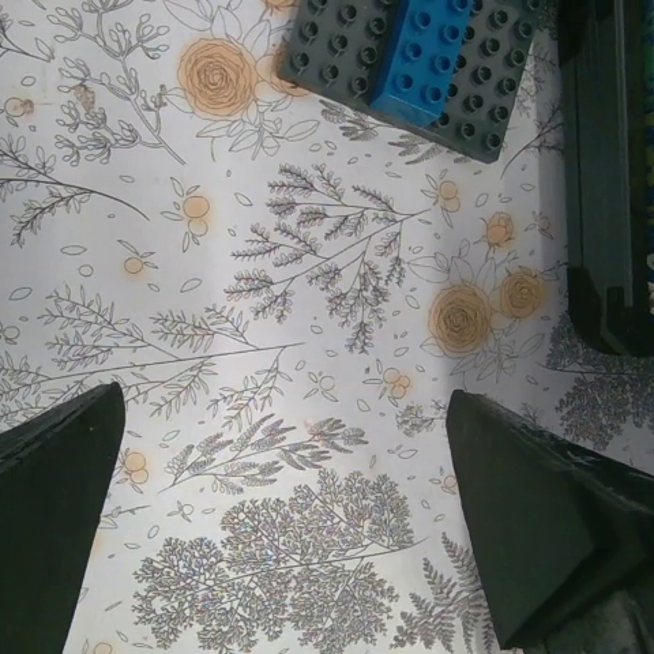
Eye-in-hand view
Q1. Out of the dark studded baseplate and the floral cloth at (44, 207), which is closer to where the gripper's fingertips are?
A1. the floral cloth

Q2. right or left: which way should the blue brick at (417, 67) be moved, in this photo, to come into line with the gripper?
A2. left

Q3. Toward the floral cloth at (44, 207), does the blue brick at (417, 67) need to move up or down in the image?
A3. down

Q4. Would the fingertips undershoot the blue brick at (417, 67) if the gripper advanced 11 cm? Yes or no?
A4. yes

